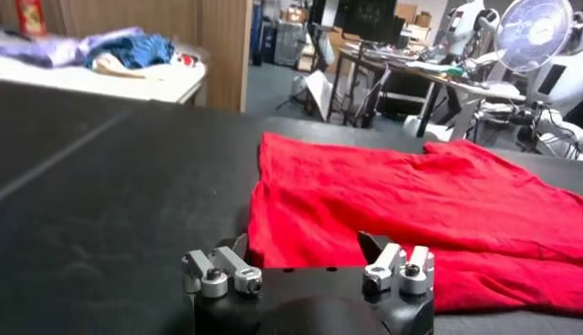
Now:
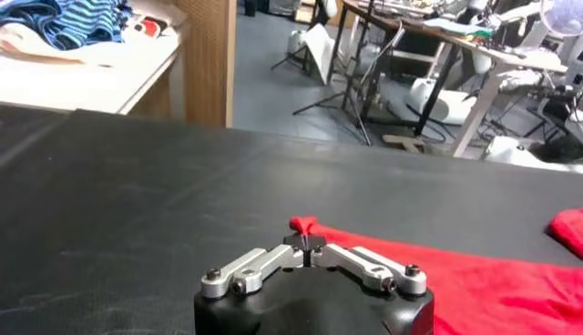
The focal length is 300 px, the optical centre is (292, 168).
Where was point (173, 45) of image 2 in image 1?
[201, 73]
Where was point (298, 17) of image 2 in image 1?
[300, 66]
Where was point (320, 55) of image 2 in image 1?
[319, 95]
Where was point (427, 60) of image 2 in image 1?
[419, 101]
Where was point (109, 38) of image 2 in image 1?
[163, 63]
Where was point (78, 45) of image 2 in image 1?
[143, 67]
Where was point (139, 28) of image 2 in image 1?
[180, 60]
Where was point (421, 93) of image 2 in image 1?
[412, 127]
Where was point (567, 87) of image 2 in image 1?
[526, 112]
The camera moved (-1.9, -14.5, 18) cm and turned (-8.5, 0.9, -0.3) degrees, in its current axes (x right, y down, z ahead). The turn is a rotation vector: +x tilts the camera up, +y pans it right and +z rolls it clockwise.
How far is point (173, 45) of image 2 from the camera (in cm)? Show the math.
In image 1: (201, 73)
Lens distortion: small
With the camera's turn undone = (201, 73) rotated by (8.5, -0.9, 0.3) degrees = (191, 20)
Parallax in y = 20 - 45 = -25 px
Pixels from centre = 20 - 168 = -148 px
Depth = (focal length × move down - pixels from centre × move ahead) / parallax = (300 × (-14.5) - (-148) × 18) / (-25) = (-4350 - (-2664)) / (-25) = -1686 / (-25) = 67.4 cm
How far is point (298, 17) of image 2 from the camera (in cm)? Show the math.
In image 1: (300, 66)
Lens distortion: small
With the camera's turn undone = (300, 66) rotated by (8.5, -0.9, 0.3) degrees = (296, 13)
Parallax in y = 13 - 17 = -4 px, too small to triangulate
Depth by eye ≈ 532.0 cm
